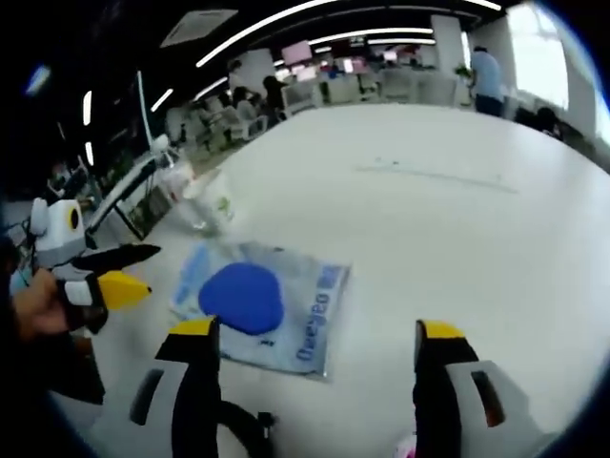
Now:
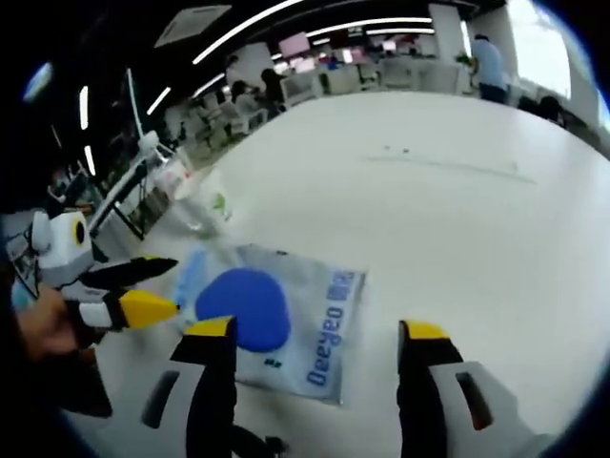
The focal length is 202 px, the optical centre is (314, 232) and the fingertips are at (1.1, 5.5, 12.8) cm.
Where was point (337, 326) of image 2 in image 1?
[324, 309]
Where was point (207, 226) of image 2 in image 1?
[211, 225]
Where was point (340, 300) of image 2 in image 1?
[328, 288]
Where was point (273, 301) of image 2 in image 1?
[269, 290]
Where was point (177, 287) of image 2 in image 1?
[181, 279]
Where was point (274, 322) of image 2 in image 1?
[269, 309]
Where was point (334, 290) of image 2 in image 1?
[323, 280]
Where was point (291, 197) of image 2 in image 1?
[289, 201]
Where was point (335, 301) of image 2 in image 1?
[323, 289]
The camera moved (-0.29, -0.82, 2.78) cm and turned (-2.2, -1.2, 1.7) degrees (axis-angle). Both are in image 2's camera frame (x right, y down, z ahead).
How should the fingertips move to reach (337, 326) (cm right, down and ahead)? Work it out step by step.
Match in image 1: (324, 309)
Lens distortion: too large to triangulate
Depth ≈ 12.4 cm
Right of the camera ≈ 1.5 cm
Down from the camera ≈ 6.3 cm
From the fingertips = (right, down, depth) − fingertips = (1.5, 6.3, 12.4) − (1.1, 5.5, 12.8) = (0.4, 0.8, -0.4) cm
Is that point where the fingertips would close? yes
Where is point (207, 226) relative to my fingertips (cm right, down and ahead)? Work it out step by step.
Match in image 1: (211, 225)
Lens distortion: small
Without the rotation = (211, 225) rotated by (2.2, 1.2, -1.7) degrees = (216, 220)
Shift in x = 216 − 207 = 9 px, too small to triangulate
Depth ≈ 24.7 cm
Right of the camera ≈ -14.6 cm
Down from the camera ≈ -0.8 cm
From the fingertips = (right, down, depth) − fingertips = (-14.6, -0.8, 24.7) − (1.1, 5.5, 12.8) = (-15.7, -6.3, 11.9) cm
Is that point where the fingertips would close? no
